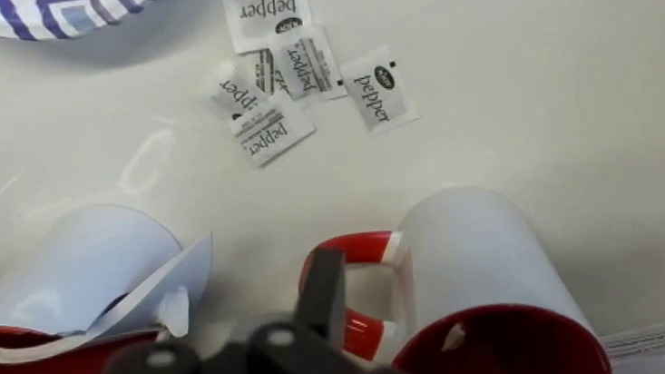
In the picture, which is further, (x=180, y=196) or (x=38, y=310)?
(x=180, y=196)

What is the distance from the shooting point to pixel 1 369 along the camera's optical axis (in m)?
0.293

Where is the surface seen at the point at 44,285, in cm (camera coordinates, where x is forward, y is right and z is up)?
(27.6, -11.3, -3.9)

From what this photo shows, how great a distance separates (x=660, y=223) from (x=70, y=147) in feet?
0.985

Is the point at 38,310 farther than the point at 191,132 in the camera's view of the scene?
No

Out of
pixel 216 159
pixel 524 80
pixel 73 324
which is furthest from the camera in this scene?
pixel 216 159

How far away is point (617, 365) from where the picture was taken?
37.4 centimetres

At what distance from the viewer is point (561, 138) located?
31.9cm

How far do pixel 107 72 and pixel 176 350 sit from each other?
0.233 metres

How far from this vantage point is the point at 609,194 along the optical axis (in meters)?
0.331

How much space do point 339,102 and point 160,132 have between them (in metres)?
0.087

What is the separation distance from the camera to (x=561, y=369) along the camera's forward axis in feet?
0.866

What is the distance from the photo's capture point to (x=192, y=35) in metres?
0.306

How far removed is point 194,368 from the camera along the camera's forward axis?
108 mm

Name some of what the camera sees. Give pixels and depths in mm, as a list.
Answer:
- mug (477, 267): 259 mm

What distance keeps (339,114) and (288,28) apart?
46mm

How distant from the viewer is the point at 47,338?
0.912 feet

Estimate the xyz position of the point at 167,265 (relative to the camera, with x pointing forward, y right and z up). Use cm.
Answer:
(29.4, -7.0, -3.4)
